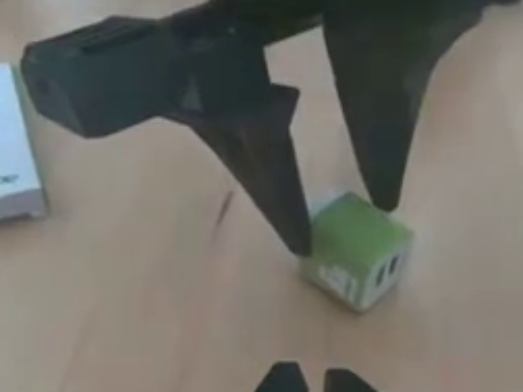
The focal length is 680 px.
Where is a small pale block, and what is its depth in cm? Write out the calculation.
Location: (358, 260)
Edges: (328, 294), (379, 211)
Span in pixels = sqrt((379 - 328)^2 + (294 - 211)^2) = 97 px
Real span: about 3.8 cm
Distance = focal length * real span / span in pixels = 680 * 3.8 / 97 = 26.6 cm
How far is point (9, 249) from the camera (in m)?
0.293
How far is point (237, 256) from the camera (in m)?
0.293
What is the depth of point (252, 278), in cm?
28.5
